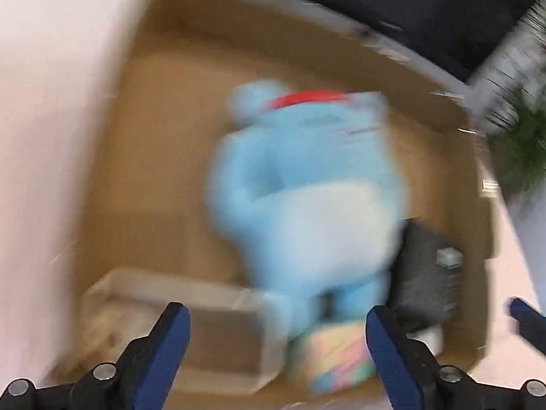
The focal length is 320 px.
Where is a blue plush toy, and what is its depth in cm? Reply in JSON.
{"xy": [309, 190], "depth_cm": 22.5}
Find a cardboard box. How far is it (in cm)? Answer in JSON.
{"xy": [199, 43], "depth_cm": 28.6}
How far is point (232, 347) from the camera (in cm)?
24.7
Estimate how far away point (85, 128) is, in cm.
31.4
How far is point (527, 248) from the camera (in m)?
1.449
